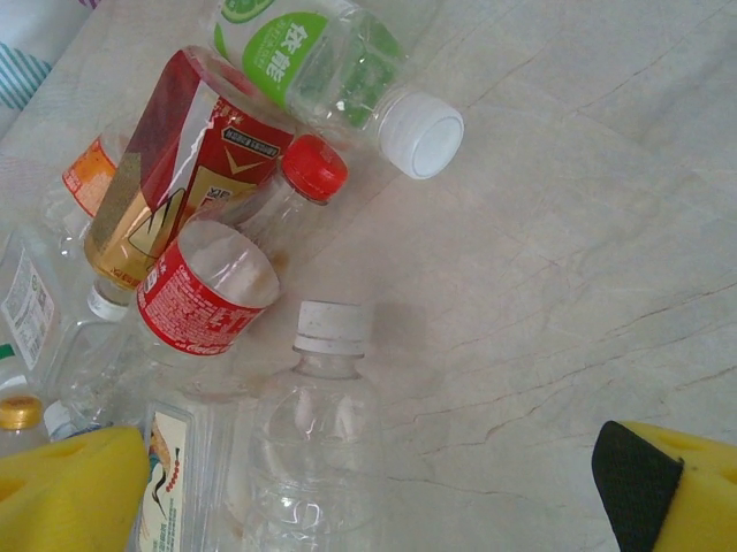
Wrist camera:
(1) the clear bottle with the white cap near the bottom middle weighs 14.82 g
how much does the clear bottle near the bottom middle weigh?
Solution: it weighs 14.82 g.
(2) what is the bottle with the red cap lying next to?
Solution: it's lying next to a red and gold bottle.
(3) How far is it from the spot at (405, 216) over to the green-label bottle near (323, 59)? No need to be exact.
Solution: 3 inches.
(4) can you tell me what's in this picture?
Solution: a bunch of empty plastic bottles and containers are lying on a pale marble-look surface, with yellow gripper tips showing at the bottom corners.
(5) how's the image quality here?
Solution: a bit soft and dim
